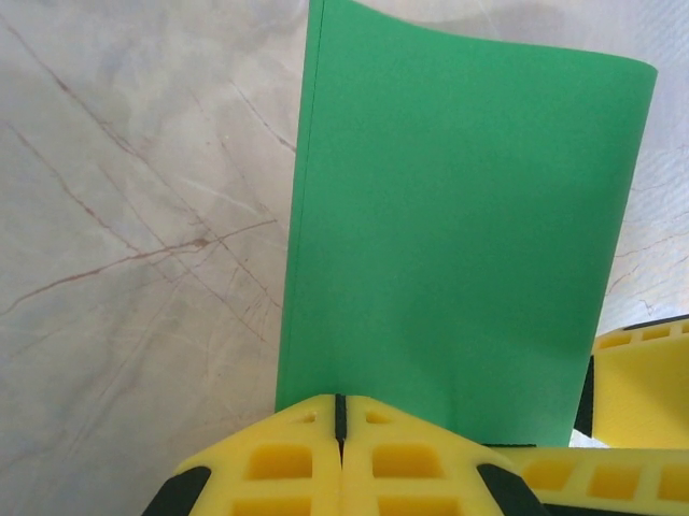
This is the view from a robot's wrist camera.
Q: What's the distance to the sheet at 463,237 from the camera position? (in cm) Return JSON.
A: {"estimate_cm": 10.5}
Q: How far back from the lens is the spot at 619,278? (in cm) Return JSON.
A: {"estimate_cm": 17.8}
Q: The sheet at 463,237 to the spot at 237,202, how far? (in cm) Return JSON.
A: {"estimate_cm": 5.8}
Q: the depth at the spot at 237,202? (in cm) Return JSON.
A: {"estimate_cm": 7.3}
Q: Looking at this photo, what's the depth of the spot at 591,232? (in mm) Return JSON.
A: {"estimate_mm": 139}
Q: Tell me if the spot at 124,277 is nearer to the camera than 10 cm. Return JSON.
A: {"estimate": true}
